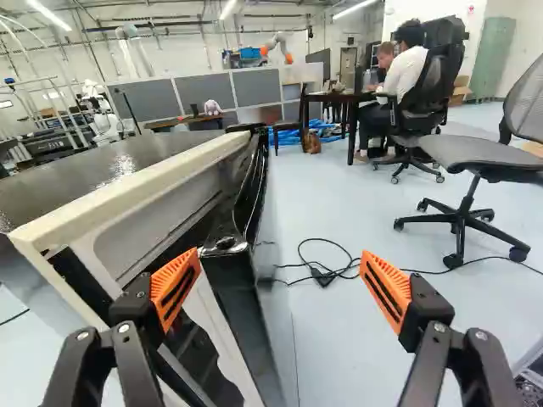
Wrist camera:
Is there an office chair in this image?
Yes.
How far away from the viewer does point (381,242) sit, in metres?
1.27 meters.
